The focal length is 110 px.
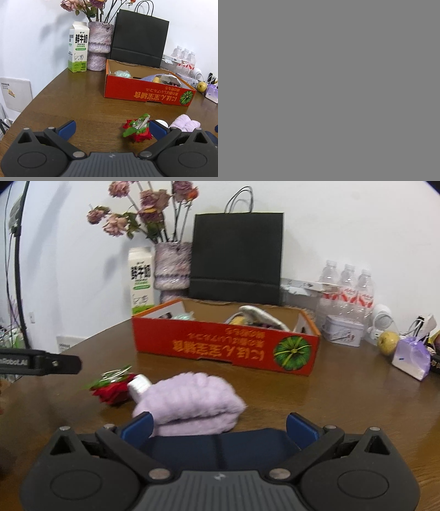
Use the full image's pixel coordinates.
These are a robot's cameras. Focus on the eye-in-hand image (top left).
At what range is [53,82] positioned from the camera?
383 millimetres

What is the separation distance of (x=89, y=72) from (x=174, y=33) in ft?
1.82

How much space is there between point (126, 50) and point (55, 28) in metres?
0.43

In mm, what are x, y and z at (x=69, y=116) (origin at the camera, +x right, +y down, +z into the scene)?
(-88, 61, 239)

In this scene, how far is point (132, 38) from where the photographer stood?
0.49 meters

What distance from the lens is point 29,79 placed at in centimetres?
69.0

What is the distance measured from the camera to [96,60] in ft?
1.75

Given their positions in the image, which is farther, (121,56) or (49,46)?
(49,46)

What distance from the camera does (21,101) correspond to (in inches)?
29.88

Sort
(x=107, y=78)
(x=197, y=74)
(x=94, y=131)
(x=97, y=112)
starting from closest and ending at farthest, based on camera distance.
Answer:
(x=94, y=131) → (x=97, y=112) → (x=107, y=78) → (x=197, y=74)

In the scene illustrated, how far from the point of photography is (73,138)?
18.7cm

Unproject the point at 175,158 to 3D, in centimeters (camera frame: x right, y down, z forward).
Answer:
(3.7, 3.9, 4.8)

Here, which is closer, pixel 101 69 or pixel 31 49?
pixel 101 69

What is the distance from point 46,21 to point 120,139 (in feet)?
2.40

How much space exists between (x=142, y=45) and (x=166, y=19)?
27.4 centimetres

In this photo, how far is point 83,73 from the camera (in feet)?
1.66

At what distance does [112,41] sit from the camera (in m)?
0.51
